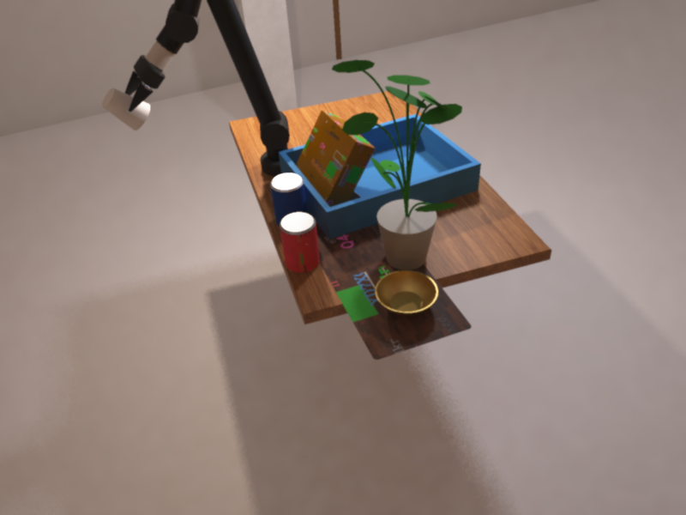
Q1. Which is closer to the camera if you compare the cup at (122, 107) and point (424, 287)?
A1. point (424, 287)

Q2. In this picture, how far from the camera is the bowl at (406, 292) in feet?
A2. 4.0

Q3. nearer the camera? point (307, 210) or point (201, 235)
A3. point (307, 210)

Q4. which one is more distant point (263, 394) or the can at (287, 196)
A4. point (263, 394)

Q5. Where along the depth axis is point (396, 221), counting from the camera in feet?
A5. 4.0

